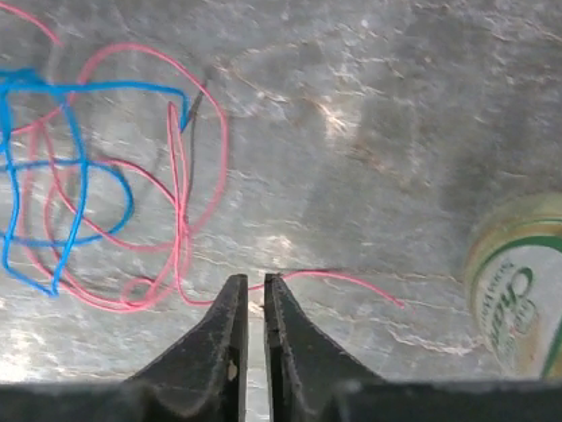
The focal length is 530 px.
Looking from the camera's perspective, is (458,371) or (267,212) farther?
(458,371)

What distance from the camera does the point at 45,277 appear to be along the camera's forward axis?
218 millimetres

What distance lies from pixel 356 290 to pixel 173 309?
0.078 m

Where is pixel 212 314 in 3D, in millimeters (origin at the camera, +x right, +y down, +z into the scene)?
(-15, 22, 111)

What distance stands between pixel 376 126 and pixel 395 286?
0.223ft

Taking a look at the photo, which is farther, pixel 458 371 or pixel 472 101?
pixel 458 371

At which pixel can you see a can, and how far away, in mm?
(561, 285), 147 mm

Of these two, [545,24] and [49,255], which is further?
[49,255]

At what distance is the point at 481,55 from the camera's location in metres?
0.190

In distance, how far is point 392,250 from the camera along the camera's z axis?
0.215 meters

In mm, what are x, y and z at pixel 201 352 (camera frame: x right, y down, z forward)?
(-14, 25, 91)

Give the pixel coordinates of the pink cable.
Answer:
(181, 209)

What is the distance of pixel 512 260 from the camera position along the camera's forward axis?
0.170m

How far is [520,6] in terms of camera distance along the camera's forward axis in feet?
0.605

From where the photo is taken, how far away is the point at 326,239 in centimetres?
21.3

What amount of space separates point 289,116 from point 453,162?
0.065 m

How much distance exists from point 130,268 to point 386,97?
0.402ft

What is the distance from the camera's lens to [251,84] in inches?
7.57

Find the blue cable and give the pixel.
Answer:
(8,157)

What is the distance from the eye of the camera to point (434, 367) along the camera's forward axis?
235mm
